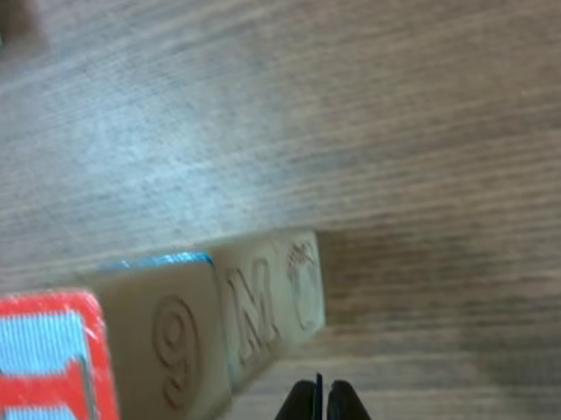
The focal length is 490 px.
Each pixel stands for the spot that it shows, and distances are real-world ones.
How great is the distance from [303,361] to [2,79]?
0.509 ft

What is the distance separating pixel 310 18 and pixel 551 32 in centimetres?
6.7

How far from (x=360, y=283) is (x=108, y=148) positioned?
101 mm

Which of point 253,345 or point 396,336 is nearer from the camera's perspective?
point 253,345

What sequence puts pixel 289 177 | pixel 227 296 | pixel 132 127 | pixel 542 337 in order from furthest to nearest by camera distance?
pixel 132 127
pixel 289 177
pixel 542 337
pixel 227 296

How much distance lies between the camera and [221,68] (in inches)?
6.32

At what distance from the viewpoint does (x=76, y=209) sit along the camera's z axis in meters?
0.186

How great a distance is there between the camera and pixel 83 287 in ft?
0.227

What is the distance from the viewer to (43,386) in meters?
0.071

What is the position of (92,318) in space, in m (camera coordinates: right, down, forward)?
(-0.025, 0.015, 0.068)

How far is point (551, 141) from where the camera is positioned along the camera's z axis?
0.407ft

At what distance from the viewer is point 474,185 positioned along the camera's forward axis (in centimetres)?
13.2

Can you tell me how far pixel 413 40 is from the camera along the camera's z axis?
0.136 m

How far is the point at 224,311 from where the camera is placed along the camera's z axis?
0.091m

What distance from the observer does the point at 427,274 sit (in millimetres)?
138

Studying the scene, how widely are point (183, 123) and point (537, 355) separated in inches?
5.09

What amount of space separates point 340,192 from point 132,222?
77 mm

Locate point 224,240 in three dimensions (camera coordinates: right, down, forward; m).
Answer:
(-0.018, 0.010, 0.163)

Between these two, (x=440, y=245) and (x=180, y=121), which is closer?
(x=440, y=245)

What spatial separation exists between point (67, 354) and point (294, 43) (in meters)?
0.113

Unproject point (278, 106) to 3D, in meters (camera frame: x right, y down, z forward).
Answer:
(0.000, -0.032, 0.153)

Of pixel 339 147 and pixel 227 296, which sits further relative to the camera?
pixel 339 147

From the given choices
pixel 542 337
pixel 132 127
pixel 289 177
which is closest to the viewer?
pixel 542 337
